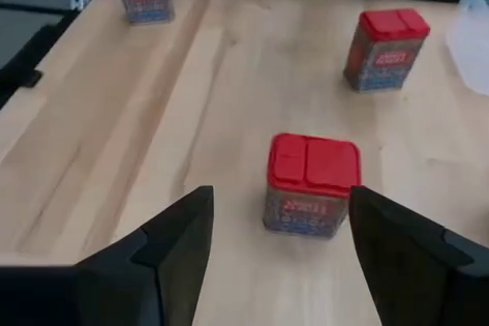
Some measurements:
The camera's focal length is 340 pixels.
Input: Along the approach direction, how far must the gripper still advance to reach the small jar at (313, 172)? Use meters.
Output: 0.113 m.
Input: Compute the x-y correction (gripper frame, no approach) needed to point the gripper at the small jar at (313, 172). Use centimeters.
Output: Right 3.3 cm, down 4.6 cm.
